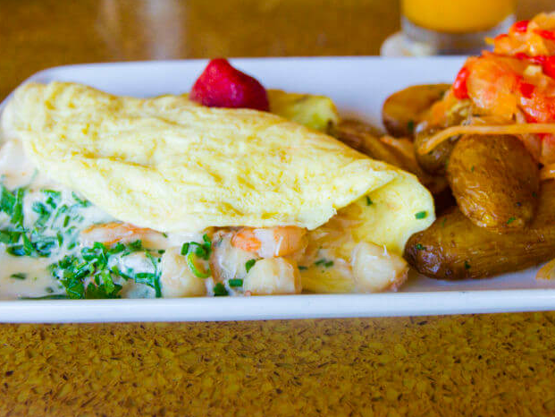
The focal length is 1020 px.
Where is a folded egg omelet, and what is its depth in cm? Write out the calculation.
Pixel: (211, 166)
Edge pixels: (3, 123), (431, 210)
Span in the image = √((431 − 3)² + (210 − 123)²) = 437 px
Physical span ≈ 16.3 cm
Depth = focal length × physical span ÷ span in the image = 1020 × 16.3 ÷ 437 = 38.0 cm
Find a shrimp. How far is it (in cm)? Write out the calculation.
Pixel: (115, 234)
Edge pixels: (81, 235), (159, 233)
Span in the image = √((159 − 81)² + (235 − 233)²) = 78 px
Physical span ≈ 2.8 cm
Depth = focal length × physical span ÷ span in the image = 1020 × 2.8 ÷ 78 = 36.6 cm
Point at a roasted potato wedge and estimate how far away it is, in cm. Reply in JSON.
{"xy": [527, 243], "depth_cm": 36.1}
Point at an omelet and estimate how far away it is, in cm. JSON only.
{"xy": [197, 196], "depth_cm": 36.7}
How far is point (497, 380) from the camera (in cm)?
32.7
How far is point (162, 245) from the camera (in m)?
0.362
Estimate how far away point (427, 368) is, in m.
0.332
